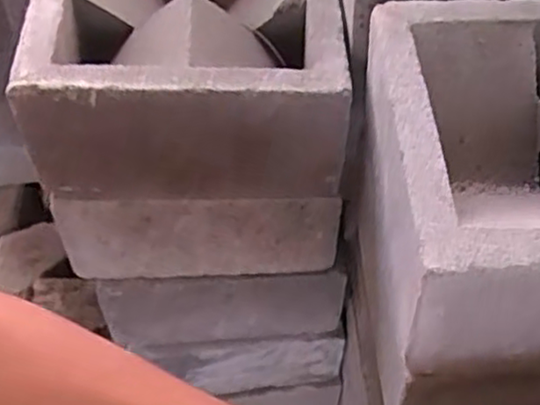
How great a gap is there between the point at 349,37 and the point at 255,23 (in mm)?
84

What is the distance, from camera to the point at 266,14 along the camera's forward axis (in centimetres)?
50.4

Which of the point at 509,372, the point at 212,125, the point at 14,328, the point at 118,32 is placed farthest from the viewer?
the point at 118,32

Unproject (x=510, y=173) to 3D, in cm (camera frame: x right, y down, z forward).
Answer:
(14.5, -1.8, 40.2)

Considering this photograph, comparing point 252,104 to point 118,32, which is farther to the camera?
point 118,32

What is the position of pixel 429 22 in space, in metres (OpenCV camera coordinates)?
(0.095, -0.107, 0.403)

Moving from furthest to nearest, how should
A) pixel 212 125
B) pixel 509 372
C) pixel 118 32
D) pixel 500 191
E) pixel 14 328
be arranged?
pixel 118 32 > pixel 212 125 > pixel 500 191 > pixel 509 372 > pixel 14 328

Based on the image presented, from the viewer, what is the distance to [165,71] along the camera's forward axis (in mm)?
425

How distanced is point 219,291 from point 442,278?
1.041ft

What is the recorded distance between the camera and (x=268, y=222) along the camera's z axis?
1.697 ft

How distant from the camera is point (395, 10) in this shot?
409 mm

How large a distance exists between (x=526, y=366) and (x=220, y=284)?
0.283m

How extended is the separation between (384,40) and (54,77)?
0.625ft

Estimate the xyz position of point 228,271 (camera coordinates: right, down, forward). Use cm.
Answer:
(-3.2, 5.5, 56.7)

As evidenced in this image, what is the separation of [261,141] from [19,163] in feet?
2.980

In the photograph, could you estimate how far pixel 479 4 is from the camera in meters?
0.413

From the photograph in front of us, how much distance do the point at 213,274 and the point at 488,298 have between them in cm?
30.3

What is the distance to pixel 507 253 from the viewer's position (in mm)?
291

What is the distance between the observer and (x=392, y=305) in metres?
0.419

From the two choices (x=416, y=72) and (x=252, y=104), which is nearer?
(x=416, y=72)

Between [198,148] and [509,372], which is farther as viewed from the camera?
[198,148]

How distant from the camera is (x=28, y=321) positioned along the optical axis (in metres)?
0.291

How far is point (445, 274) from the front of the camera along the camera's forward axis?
28.8 cm
